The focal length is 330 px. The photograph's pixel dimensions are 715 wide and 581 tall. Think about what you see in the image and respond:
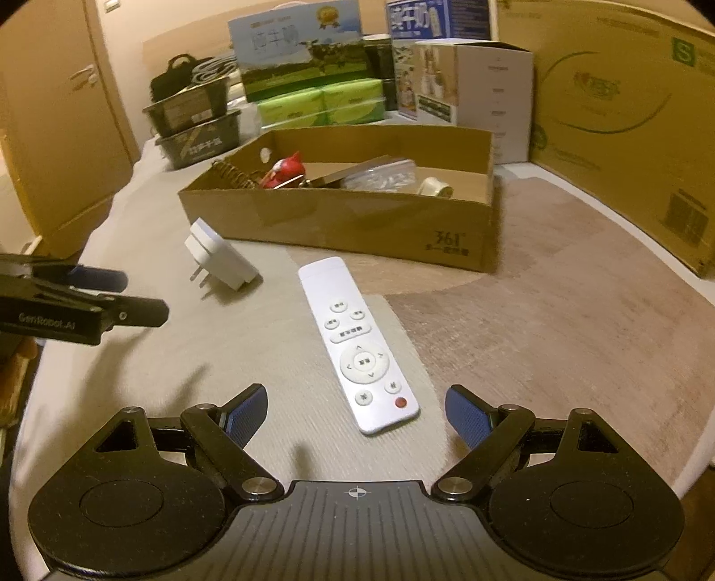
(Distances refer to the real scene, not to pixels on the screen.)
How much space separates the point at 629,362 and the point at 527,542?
0.23 metres

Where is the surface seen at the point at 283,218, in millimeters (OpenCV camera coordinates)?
(-69, -86, 304)

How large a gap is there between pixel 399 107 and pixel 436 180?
1.619 feet

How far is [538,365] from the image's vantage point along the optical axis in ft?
0.66

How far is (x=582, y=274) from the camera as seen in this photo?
25.3 centimetres

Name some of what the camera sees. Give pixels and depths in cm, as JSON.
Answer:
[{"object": "white remote", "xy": [356, 342], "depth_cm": 21.9}]

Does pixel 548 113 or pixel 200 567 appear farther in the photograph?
pixel 548 113

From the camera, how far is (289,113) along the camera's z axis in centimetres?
55.8

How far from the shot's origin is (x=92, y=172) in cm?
131.7

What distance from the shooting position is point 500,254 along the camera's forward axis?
11.23 inches

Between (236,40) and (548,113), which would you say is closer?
(548,113)

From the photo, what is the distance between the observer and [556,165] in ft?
1.27

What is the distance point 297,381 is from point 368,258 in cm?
13.3

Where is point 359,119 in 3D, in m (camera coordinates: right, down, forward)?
(0.004, -0.393, 0.615)

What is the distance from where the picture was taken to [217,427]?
78mm

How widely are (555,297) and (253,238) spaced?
0.30 metres

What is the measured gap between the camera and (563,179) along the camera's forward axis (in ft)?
1.27

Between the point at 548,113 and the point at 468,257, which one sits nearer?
the point at 468,257
